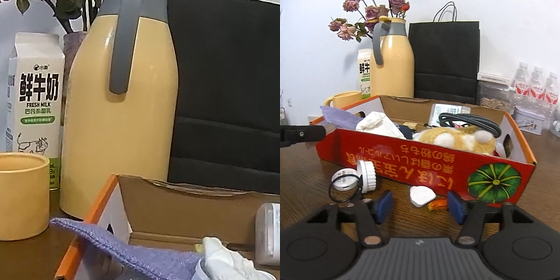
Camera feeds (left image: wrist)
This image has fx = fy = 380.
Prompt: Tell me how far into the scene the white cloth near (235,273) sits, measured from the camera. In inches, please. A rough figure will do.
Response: 9 in or so.

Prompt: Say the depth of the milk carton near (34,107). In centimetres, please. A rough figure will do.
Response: Maybe 53 cm.

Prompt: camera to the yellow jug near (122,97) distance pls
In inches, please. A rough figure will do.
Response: 17 in.

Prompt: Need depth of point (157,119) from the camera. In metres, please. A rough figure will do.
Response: It's roughly 0.45 m from the lens.

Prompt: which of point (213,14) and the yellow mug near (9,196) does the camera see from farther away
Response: Point (213,14), I'd say.

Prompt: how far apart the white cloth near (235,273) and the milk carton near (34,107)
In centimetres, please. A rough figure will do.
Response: They're about 40 cm apart.

